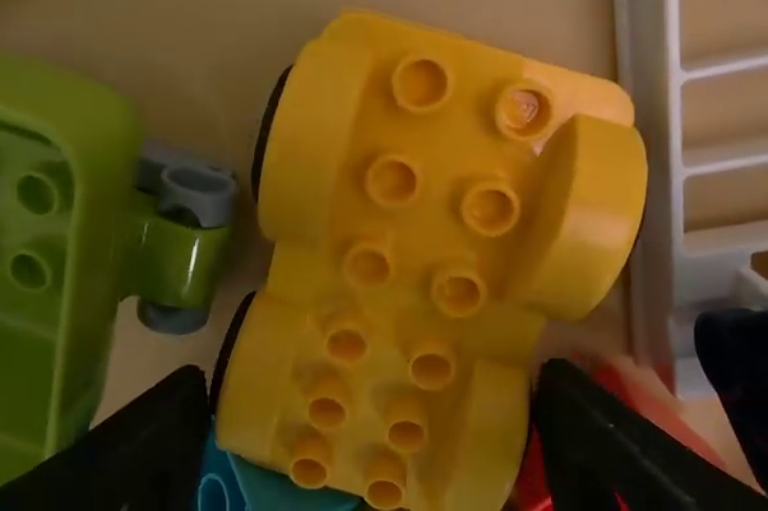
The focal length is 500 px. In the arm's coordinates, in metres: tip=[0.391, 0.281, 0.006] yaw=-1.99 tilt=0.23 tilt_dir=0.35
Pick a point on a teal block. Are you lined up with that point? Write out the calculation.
Teal block: pixel (271, 487)
Spot straight below the gripper: (373, 390)
Gap right in the image ≈ -0.018 m
Gap up in the image ≈ -0.016 m
Image right, in the arm's axes = (cos(yaw), sin(yaw)) = (cos(-1.99), sin(-1.99)) = (-0.407, -0.913)
Image up, in the arm's axes = (-sin(yaw), cos(yaw)) = (0.913, -0.407)
Move = gap right × image right + gap up × image up = -0.018 × (-0.407, -0.913) + (-0.016) × (0.913, -0.407) = (-0.007, 0.023) m
Goal = tip + move = (0.391, 0.281) + (-0.007, 0.023) = (0.384, 0.304) m
Length of the move = √((-0.007)² + 0.023²) = 0.024 m
Lined up (within 0.02 m)? 0.024 ≥ 0.02, so no
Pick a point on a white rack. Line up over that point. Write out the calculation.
White rack: pixel (649, 128)
Spot straight below the gripper: (373, 390)
Gap right in the image ≈ 0.049 m
Gap up in the image ≈ 0.048 m
Image right, in the arm's axes = (cos(yaw), sin(yaw)) = (cos(-1.99), sin(-1.99)) = (-0.407, -0.913)
Image up, in the arm's axes = (-sin(yaw), cos(yaw)) = (0.913, -0.407)
Move = gap right × image right + gap up × image up = 0.049 × (-0.407, -0.913) + 0.048 × (0.913, -0.407) = (0.024, -0.064) m
Goal = tip + move = (0.391, 0.281) + (0.024, -0.064) = (0.415, 0.217) m
Length of the move = √(0.024² + (-0.064)²) = 0.068 m
Already lined up (within 0.02 m)? 0.068 ≥ 0.02, so no
